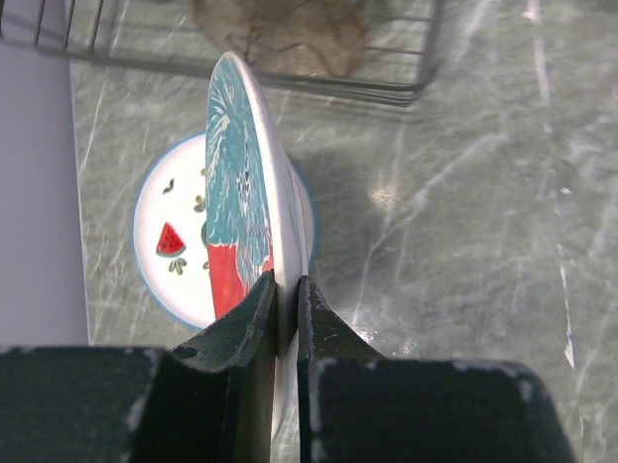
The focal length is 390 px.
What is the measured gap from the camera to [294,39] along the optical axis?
1.167 feet

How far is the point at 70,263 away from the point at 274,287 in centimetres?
45.3

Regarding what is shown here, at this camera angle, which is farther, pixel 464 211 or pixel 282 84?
pixel 282 84

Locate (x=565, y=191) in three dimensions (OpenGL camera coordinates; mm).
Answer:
(221, 34, -332)

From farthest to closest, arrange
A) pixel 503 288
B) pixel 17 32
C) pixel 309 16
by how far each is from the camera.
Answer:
pixel 17 32 → pixel 503 288 → pixel 309 16

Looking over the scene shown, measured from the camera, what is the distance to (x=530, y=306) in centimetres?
33.8

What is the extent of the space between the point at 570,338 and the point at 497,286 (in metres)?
0.073

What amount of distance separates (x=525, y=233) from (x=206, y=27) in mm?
333

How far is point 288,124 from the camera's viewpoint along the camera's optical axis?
398 millimetres

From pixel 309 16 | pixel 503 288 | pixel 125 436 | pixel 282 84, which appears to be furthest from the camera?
pixel 282 84

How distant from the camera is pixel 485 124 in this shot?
350mm

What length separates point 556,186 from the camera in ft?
1.097

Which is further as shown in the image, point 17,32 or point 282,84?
point 17,32

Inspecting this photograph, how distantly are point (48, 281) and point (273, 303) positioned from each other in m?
0.449

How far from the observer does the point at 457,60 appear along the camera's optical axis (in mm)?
357

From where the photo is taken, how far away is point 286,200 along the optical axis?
0.139 meters

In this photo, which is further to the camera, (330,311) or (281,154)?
(281,154)

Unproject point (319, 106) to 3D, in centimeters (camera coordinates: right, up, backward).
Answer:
(1.1, 12.5, -38.9)

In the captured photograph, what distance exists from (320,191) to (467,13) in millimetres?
212

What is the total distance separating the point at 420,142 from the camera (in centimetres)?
36.4

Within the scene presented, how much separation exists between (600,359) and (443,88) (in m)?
0.271

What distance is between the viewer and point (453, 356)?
0.353m

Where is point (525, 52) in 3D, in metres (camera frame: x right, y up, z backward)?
(0.192, 0.159, -0.343)
